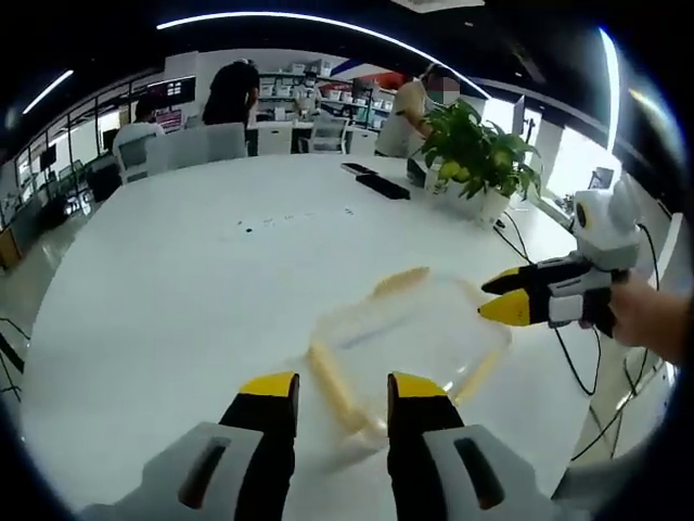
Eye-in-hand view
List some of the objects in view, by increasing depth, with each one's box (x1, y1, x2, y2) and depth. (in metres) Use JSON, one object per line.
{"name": "clear plastic container", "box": [308, 267, 512, 442], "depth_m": 0.264}
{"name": "green potted plant", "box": [422, 100, 540, 221], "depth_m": 0.451}
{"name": "gray office chair", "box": [145, 127, 208, 176], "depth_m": 0.660}
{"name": "gray office chair", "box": [204, 123, 247, 162], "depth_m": 0.751}
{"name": "gray office chair", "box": [184, 115, 203, 129], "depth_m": 1.937}
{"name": "gray office chair", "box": [299, 116, 349, 154], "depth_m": 2.597}

